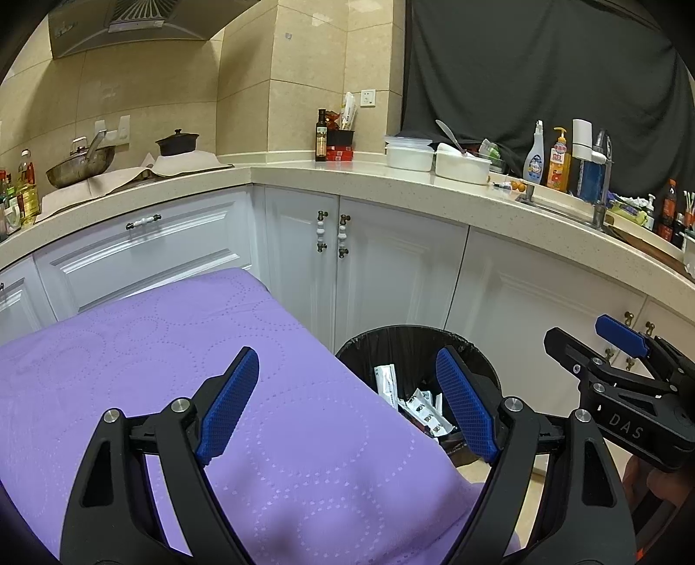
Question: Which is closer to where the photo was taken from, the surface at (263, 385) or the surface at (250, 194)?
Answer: surface at (263, 385)

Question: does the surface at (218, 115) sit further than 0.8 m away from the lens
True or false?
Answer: true

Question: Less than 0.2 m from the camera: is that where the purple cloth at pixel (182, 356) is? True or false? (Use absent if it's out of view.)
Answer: false

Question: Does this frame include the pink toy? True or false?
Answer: false

